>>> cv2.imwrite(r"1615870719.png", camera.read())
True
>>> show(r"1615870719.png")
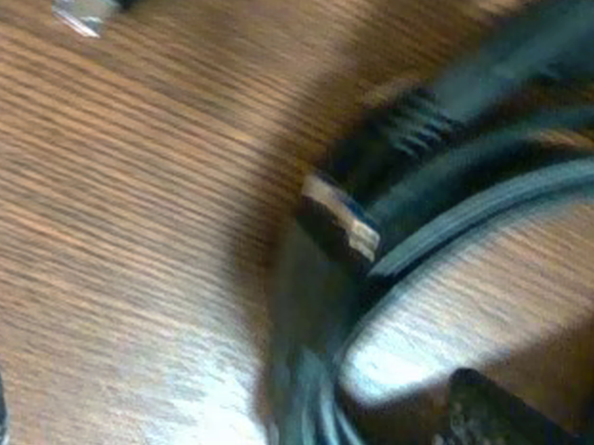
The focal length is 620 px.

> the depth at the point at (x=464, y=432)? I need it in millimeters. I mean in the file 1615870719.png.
99 millimetres
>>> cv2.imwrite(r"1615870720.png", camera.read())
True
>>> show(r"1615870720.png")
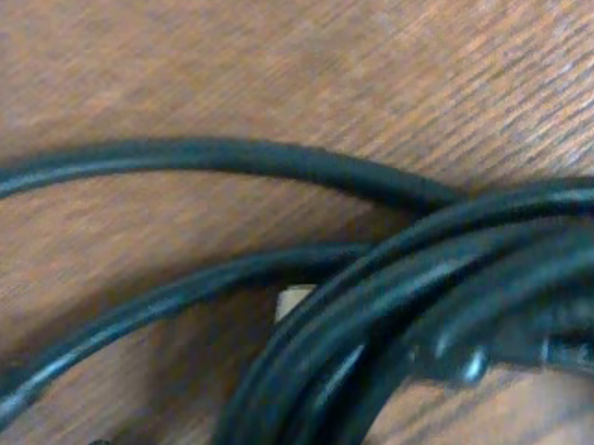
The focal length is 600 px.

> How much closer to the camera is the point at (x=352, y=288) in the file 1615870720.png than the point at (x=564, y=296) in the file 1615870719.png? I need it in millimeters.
78 millimetres
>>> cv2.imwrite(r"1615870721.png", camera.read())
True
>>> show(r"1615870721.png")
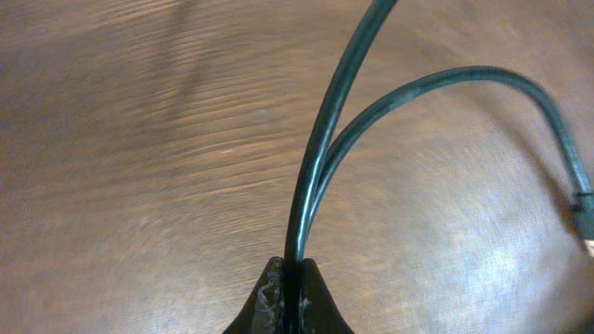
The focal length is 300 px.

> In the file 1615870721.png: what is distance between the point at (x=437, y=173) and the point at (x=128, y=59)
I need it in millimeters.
177 millimetres
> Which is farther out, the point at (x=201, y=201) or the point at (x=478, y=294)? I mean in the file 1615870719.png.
the point at (x=478, y=294)
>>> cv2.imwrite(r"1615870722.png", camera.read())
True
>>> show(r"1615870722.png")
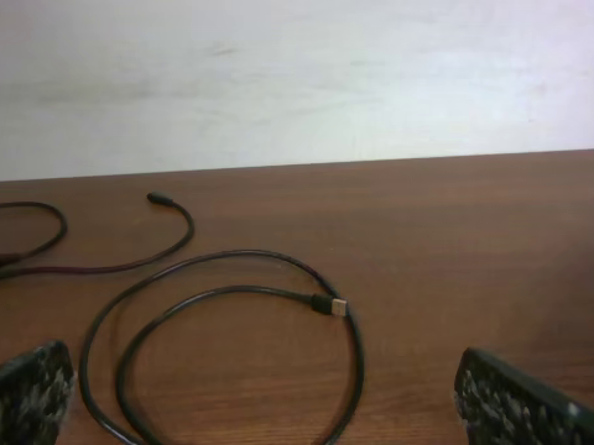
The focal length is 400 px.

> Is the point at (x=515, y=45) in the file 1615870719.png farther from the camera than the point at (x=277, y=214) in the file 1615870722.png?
no
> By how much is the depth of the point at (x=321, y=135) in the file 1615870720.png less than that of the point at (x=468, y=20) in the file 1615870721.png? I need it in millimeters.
41 millimetres
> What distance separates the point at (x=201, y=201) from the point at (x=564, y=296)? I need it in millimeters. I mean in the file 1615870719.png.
99 millimetres
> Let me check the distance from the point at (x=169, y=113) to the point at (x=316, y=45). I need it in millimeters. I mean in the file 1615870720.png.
30 millimetres
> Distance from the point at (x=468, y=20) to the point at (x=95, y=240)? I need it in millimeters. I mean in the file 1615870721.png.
236 millimetres
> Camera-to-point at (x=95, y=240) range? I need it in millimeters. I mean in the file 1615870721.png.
172 millimetres
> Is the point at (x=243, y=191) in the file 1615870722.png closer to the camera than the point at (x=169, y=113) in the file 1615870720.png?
no
